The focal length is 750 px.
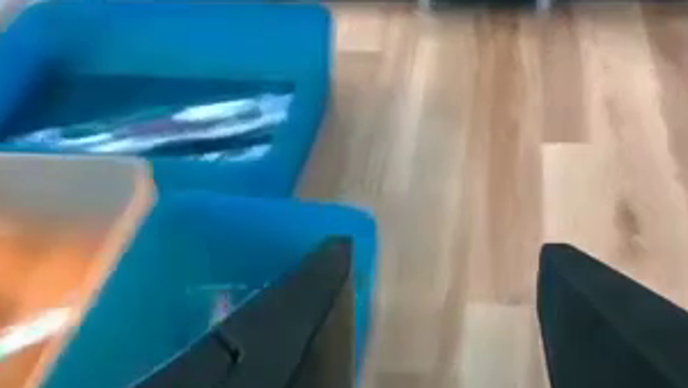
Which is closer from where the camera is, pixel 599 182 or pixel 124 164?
pixel 124 164

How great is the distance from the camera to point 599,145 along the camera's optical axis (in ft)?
1.643

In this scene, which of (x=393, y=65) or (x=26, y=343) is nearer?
(x=26, y=343)

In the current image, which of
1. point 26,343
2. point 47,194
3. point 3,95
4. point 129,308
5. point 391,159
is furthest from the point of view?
point 3,95

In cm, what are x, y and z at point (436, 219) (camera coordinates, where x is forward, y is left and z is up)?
(46.7, -5.9, -1.5)

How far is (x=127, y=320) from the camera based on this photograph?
0.379 metres

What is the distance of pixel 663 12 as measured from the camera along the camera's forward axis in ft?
2.025

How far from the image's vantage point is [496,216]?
1.518ft

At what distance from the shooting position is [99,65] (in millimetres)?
622

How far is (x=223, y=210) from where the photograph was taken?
40.6cm

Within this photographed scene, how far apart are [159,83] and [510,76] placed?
28.2cm

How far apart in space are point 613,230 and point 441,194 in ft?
0.360

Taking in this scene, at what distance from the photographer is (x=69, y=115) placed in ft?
1.920

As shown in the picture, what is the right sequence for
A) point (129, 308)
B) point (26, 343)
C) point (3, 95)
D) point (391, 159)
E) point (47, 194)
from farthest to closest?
1. point (3, 95)
2. point (391, 159)
3. point (47, 194)
4. point (26, 343)
5. point (129, 308)

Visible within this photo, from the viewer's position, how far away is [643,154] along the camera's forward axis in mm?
490

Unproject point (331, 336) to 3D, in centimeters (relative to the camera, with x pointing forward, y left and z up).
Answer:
(8.6, 0.1, -1.6)

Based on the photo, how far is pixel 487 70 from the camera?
1.906 ft

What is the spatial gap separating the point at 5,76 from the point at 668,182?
484 millimetres

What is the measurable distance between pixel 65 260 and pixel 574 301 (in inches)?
17.21

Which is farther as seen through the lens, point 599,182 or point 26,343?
point 599,182

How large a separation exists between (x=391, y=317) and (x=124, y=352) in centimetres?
14.0

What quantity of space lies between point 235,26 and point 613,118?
0.291 metres

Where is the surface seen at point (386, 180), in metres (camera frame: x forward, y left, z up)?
(0.500, -0.029, 0.010)
